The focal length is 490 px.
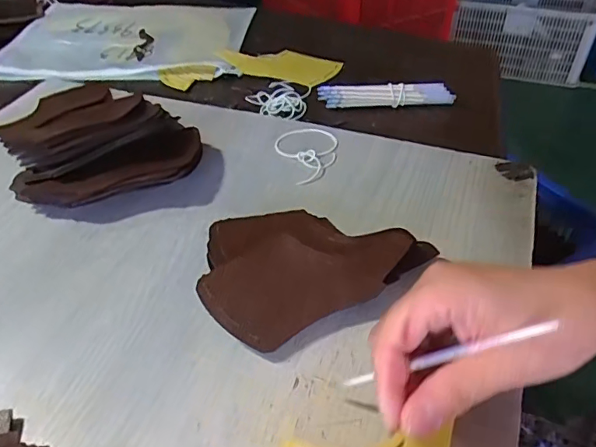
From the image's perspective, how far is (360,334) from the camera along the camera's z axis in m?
0.320

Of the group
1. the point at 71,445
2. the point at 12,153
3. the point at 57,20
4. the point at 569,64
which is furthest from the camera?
the point at 569,64

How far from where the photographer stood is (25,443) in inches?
10.69

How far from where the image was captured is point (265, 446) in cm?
26.8

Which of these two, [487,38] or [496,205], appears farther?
[487,38]

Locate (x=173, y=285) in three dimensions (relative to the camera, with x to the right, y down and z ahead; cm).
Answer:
(-9.1, 4.5, 36.0)

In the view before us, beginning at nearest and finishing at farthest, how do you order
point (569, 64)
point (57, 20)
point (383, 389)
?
point (383, 389)
point (57, 20)
point (569, 64)

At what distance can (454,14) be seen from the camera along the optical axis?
7.483 ft

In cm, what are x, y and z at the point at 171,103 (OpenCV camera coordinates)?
(-14.2, -13.5, 55.6)

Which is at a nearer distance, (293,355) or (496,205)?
(293,355)

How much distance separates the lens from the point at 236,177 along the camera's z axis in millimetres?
451

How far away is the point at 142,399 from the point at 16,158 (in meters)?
0.308

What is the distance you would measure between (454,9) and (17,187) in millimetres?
2279

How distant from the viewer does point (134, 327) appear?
33.5 centimetres

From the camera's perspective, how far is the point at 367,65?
0.753m

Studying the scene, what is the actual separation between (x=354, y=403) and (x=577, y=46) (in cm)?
235.7

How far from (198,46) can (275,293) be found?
0.445 m

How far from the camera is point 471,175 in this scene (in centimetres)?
44.6

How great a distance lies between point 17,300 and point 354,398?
0.250m

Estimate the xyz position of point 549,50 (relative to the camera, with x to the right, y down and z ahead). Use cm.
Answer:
(111.5, -76.7, 218.7)

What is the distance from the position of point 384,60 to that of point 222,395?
59.2 centimetres

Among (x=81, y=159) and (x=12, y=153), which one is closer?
(x=81, y=159)

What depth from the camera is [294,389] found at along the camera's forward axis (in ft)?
0.965
